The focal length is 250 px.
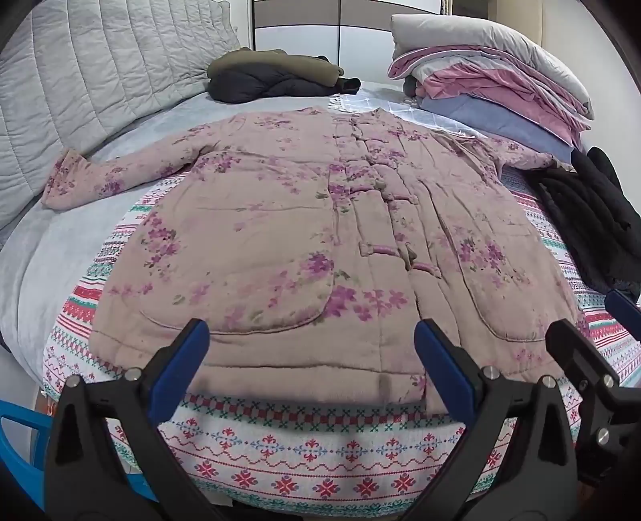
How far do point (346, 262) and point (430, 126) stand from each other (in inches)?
26.66

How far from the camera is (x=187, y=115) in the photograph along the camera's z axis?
0.659 m

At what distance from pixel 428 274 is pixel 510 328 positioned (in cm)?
10.3

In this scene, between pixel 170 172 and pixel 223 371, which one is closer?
pixel 223 371

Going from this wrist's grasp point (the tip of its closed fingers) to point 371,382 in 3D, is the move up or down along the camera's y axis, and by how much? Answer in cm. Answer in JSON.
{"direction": "down", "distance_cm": 4.4}

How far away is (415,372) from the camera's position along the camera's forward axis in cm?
13.8

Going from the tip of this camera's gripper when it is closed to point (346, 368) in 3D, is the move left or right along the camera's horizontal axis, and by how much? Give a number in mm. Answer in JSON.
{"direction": "right", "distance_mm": 22}

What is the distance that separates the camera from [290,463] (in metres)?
0.123

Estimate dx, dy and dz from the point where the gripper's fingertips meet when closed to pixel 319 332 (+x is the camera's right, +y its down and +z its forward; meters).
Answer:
(0.006, 0.017, 0.024)

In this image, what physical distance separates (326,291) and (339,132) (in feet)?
1.261

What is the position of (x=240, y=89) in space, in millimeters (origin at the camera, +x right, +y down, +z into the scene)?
(-251, -580, 705)

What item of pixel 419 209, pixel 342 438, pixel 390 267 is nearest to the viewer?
pixel 342 438

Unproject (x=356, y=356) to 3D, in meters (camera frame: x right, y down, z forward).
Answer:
(0.029, 0.065, 0.144)

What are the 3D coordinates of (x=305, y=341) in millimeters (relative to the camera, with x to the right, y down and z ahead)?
(-3, 57, 151)

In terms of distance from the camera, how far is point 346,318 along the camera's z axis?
0.161 m

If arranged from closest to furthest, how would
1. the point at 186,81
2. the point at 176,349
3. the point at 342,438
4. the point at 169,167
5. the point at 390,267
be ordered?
the point at 176,349
the point at 342,438
the point at 390,267
the point at 169,167
the point at 186,81

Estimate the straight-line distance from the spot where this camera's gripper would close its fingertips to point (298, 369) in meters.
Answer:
0.039

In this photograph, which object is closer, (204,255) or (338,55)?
(204,255)

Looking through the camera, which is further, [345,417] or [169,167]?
[169,167]

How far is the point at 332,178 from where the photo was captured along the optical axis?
315 mm

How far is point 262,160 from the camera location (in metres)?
0.330

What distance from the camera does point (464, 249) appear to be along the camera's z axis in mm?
237

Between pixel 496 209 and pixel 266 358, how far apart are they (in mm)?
362

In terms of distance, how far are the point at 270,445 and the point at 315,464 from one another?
35 mm

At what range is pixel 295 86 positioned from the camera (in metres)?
0.731

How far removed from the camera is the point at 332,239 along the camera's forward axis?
0.230 m

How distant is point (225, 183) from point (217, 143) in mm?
139
